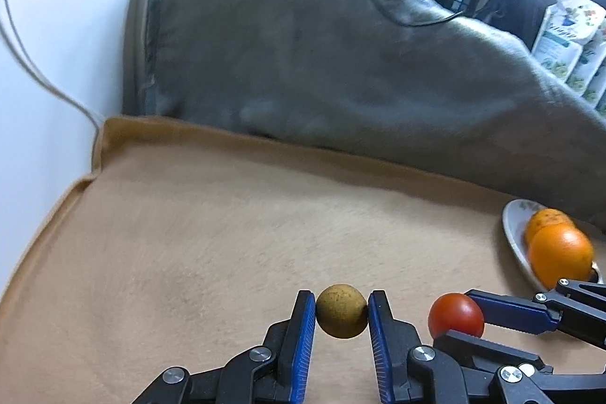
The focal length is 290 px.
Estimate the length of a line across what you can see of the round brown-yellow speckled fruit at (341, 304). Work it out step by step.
Actual span ≈ 2.4 cm
Edges: (341, 283), (341, 338)
Span in pixels = 338 − 283 = 55 px
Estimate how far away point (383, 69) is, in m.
0.231
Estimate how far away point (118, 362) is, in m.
0.116
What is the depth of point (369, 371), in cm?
16.4
